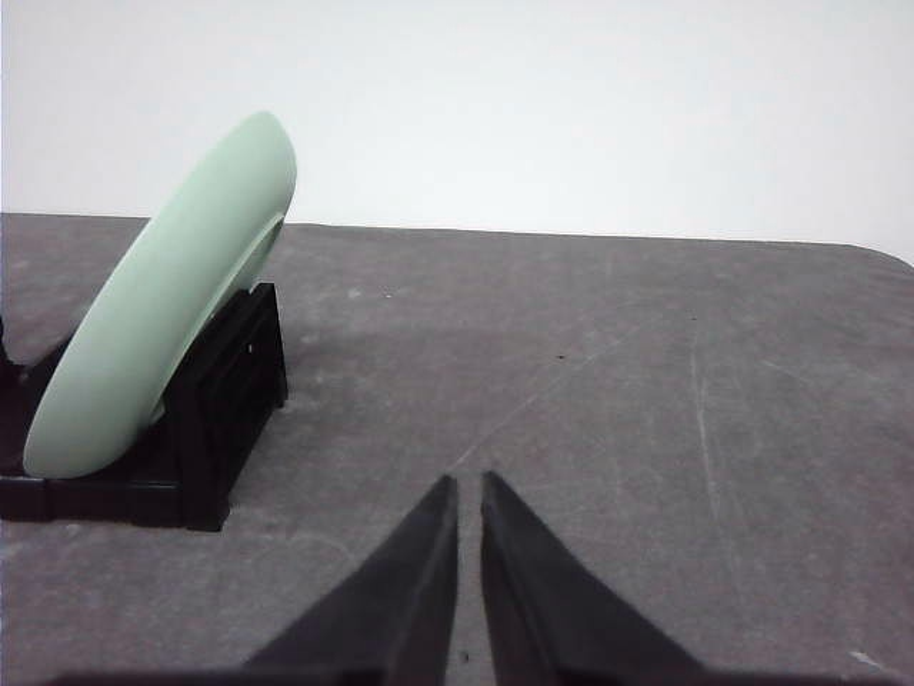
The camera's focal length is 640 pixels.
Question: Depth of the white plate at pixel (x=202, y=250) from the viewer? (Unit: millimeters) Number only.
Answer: 237

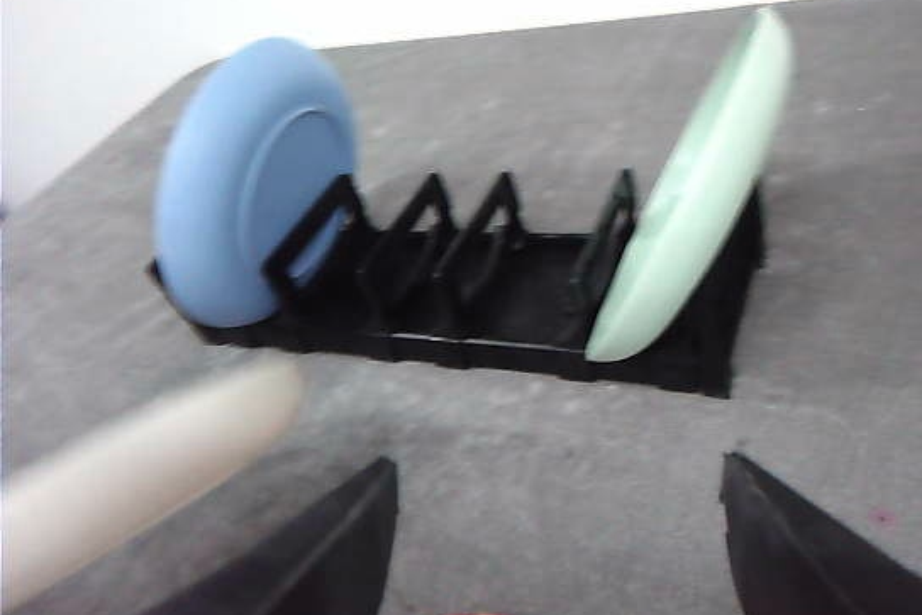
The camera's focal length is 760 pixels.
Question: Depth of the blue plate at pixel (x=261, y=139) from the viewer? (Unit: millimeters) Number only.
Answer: 468

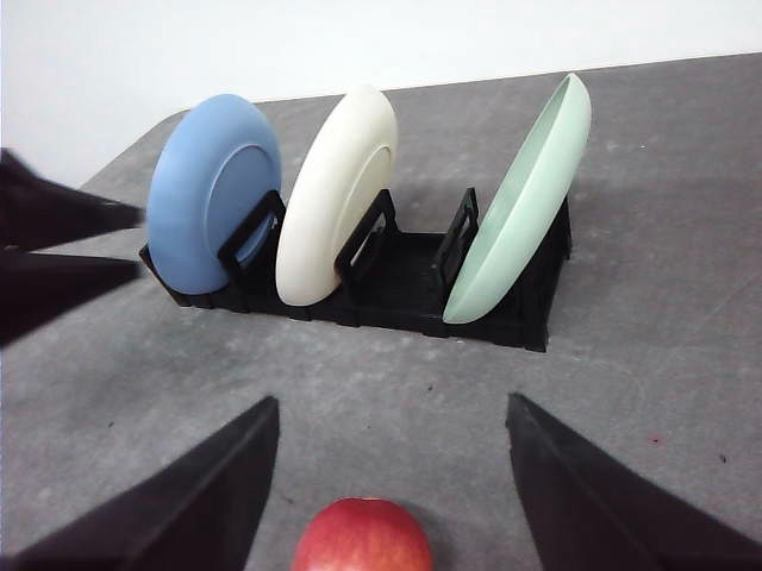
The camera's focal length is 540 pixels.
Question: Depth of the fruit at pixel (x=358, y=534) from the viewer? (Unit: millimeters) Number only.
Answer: 287

